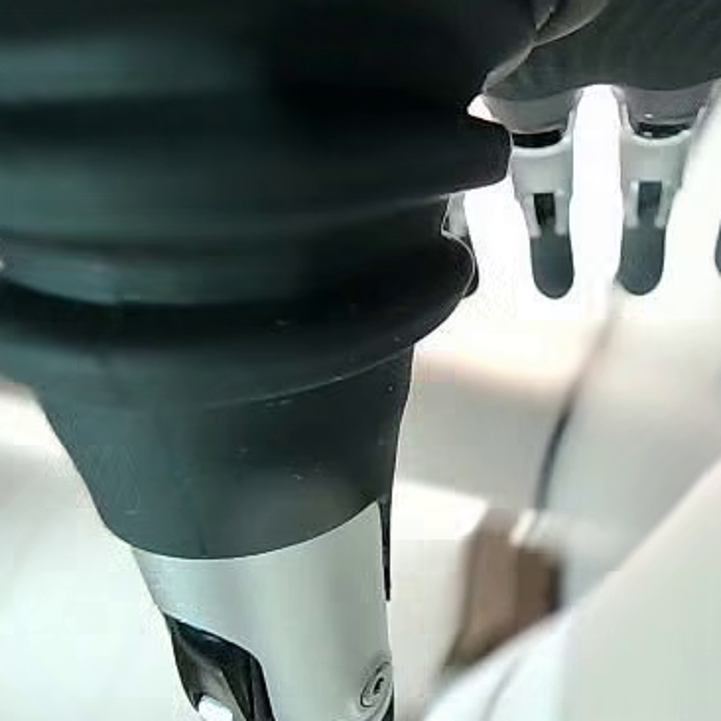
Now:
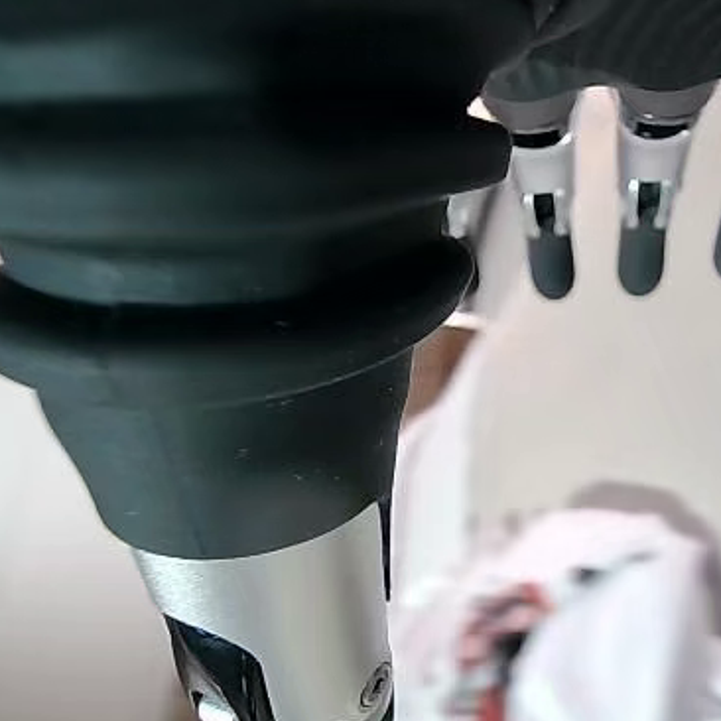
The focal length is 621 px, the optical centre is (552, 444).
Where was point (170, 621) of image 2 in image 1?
on the gripper
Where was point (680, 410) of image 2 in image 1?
out of view
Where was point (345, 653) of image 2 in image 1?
on the gripper
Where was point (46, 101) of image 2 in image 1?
on the gripper
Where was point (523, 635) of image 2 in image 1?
out of view
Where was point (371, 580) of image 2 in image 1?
on the gripper
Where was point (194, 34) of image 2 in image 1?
on the gripper
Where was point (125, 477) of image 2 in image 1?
on the gripper
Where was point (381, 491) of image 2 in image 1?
on the gripper
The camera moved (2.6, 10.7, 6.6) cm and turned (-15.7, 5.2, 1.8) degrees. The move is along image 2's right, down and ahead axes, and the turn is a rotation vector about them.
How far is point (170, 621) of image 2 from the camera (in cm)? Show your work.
Match in image 1: it moves with the camera, so can't triangulate
Depth by eye ≈ 7.1 cm
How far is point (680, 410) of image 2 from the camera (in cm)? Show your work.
Match in image 1: out of view, so can't triangulate
Depth by eye ≈ 37.4 cm
